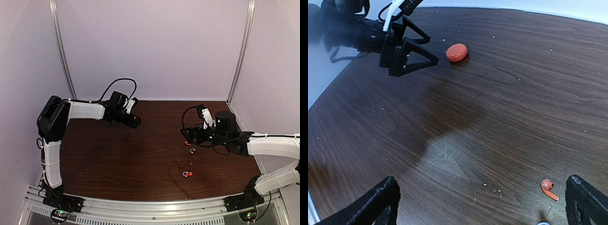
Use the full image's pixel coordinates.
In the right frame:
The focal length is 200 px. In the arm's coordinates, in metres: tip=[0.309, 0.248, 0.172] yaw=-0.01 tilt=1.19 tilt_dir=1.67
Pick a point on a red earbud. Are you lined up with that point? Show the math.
Red earbud: at (546, 185)
Spot straight below the gripper: (516, 216)
Error right in the picture ≈ 0.042 m
Error up in the picture ≈ 0.032 m
Picture right, in the arm's axes = (cos(yaw), sin(yaw)) = (cos(-0.01), sin(-0.01)) = (1.000, -0.010)
Picture up, in the arm's axes = (-sin(yaw), cos(yaw)) = (0.010, 1.000)
Move = error right × picture right + error up × picture up = 0.042 × (1.000, -0.010) + 0.032 × (0.010, 1.000) = (0.042, 0.032) m
Goal = tip + move = (0.309, 0.248) + (0.042, 0.032) = (0.351, 0.280) m
Distance to move = √(0.042² + 0.032²) = 0.053 m
Lined up (within 0.02 m)? 0.053 ≥ 0.02, so no
